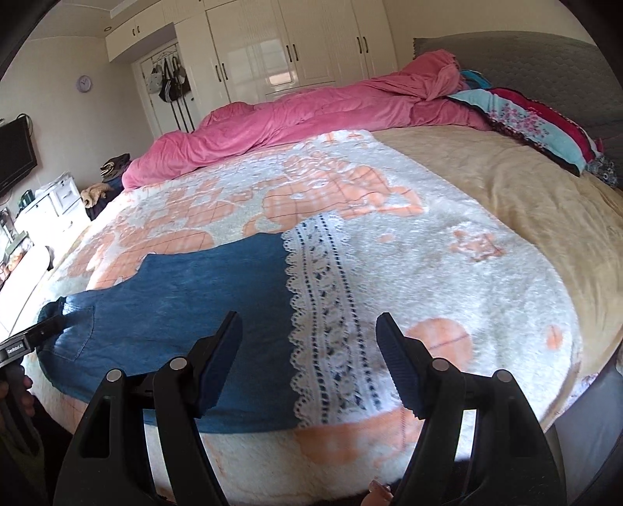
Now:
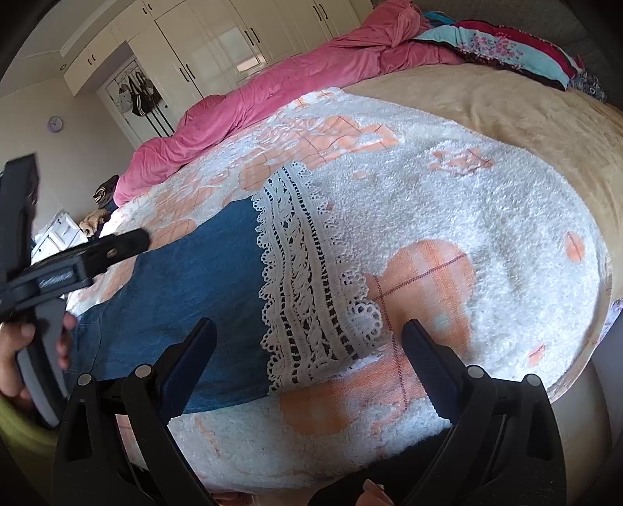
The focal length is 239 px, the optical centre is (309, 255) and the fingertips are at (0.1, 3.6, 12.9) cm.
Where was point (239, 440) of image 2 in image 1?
[249, 463]
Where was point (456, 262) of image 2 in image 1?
[460, 340]
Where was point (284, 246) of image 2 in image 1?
[315, 298]
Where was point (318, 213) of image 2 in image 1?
[352, 274]
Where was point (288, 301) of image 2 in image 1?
[321, 353]
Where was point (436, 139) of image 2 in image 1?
[458, 217]
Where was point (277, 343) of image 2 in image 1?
[307, 388]
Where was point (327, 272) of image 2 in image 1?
[362, 336]
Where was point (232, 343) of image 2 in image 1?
[259, 378]
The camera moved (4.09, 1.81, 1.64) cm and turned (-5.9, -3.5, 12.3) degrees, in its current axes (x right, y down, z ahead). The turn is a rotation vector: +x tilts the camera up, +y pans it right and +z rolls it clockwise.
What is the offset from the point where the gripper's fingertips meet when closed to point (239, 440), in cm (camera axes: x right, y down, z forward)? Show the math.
In image 1: (249, 463)
Lens distortion: too large to triangulate
Depth by eye ≈ 11.0 cm
Right of the camera ≈ -4.3 cm
Down from the camera ≈ 11.4 cm
Offset = (right, down, depth) - fingertips = (-4.3, 11.4, 11.0) - (0.1, 3.6, 12.9) = (-4.4, 7.8, -1.9) cm
Between the fingers? no
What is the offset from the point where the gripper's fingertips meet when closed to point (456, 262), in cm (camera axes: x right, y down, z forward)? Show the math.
In image 1: (460, 340)
Lens distortion: too large to triangulate
Depth by eye ≈ 12.1 cm
Right of the camera ≈ 8.6 cm
Down from the camera ≈ 0.4 cm
Offset = (right, down, depth) - fingertips = (8.6, 0.4, 12.1) - (0.1, 3.6, 12.9) = (8.5, -3.2, -0.8) cm
Between the fingers? no
